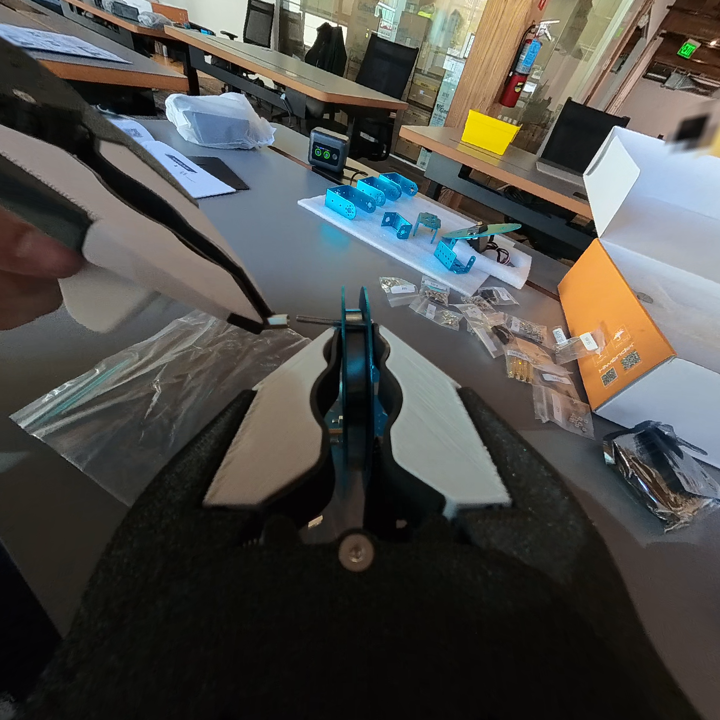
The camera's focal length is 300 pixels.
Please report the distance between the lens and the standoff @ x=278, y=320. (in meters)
0.141
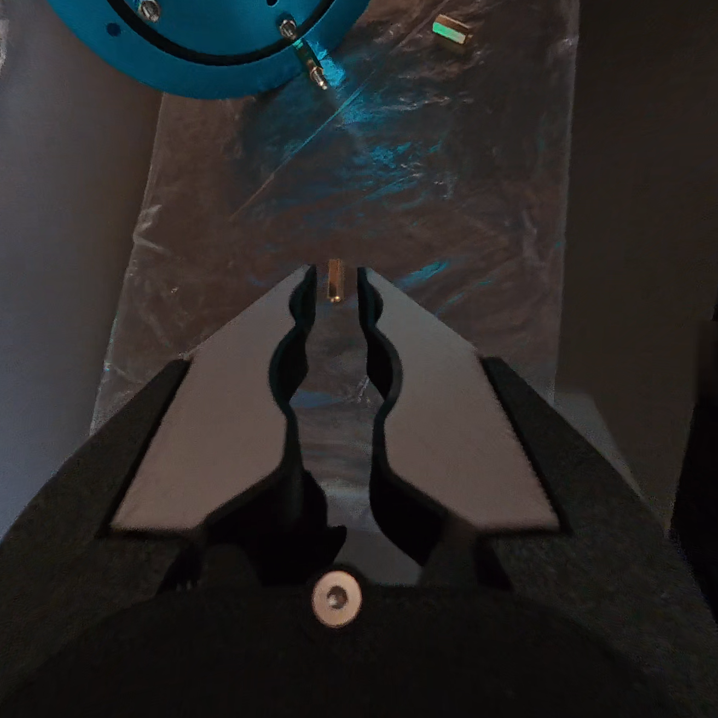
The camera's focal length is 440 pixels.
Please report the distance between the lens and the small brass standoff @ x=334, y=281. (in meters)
0.157
